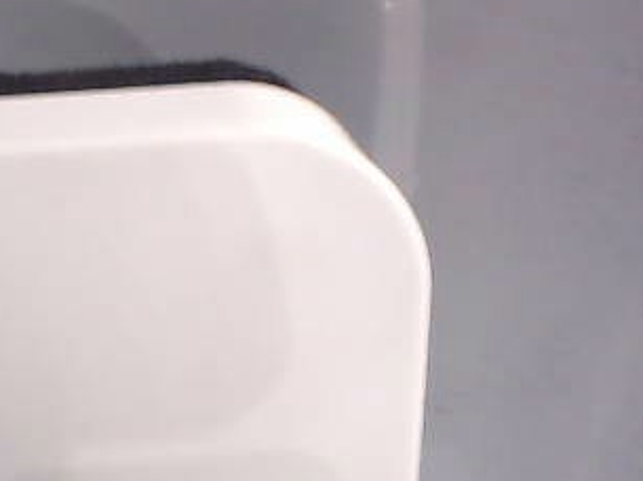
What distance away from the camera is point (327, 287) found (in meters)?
0.08

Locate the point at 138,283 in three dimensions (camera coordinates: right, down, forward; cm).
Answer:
(-1.4, 0.3, 7.4)

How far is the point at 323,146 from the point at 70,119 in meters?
0.02

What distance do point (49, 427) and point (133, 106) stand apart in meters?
0.03

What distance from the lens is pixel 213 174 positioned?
7.4 centimetres

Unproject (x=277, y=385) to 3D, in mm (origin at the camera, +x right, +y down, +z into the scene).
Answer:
(-4, 12, 81)

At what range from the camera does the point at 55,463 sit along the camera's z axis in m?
0.08

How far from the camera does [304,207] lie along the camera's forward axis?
0.08 metres

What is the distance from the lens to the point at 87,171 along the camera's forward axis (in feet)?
0.23

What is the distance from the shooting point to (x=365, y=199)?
76mm

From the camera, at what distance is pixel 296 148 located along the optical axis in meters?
0.07

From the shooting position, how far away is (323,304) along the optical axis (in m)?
0.08

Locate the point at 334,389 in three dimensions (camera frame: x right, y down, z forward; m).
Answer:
(0.001, 0.013, 0.082)

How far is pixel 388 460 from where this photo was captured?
0.09 metres
